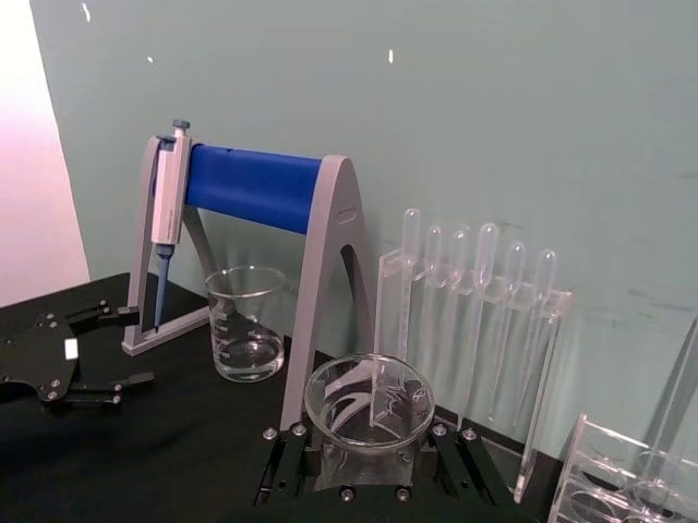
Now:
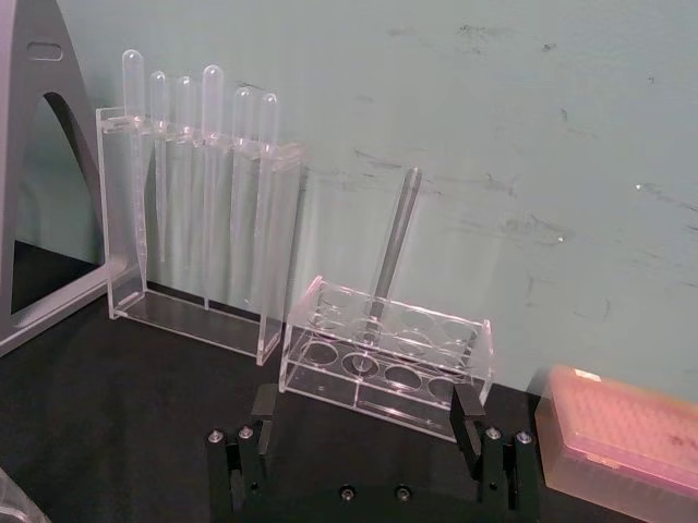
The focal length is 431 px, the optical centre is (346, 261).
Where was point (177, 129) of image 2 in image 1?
[448, 273]
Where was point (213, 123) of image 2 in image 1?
[485, 272]
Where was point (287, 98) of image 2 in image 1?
[552, 238]
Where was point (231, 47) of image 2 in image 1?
[495, 192]
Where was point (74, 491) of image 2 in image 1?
out of view
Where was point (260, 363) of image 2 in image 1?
[517, 500]
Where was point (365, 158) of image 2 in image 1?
[645, 300]
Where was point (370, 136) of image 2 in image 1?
[652, 278]
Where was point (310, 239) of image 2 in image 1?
[570, 372]
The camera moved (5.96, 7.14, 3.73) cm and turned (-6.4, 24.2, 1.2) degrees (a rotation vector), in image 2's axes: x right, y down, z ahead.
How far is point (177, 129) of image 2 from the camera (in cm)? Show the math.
In image 1: (448, 273)
Lens distortion: small
With the camera's turn undone = (448, 273) rotated by (6.4, -24.2, -1.2) degrees = (263, 224)
Parallax in y = 224 - 129 = 95 px
Pixels from centre = 224 - 261 = -37 px
Depth = (focal length * move down - pixels from centre * move ahead) / parallax = (431 * 7.14 - (-37) * 3.73) / 95 = (3077.34 - (-138.01)) / 95 = 3215.35 / 95 = 33.8 cm
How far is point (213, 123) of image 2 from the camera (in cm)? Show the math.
In image 1: (485, 272)
Lens distortion: small
With the camera's turn undone = (485, 272) rotated by (6.4, -24.2, -1.2) degrees = (298, 223)
Parallax in y = 223 - 123 = 100 px
Pixels from centre = 223 - 261 = -38 px
Depth = (focal length * move down - pixels from centre * move ahead) / parallax = (431 * 7.14 - (-38) * 3.73) / 100 = (3077.34 - (-141.74)) / 100 = 3219.08 / 100 = 32.2 cm
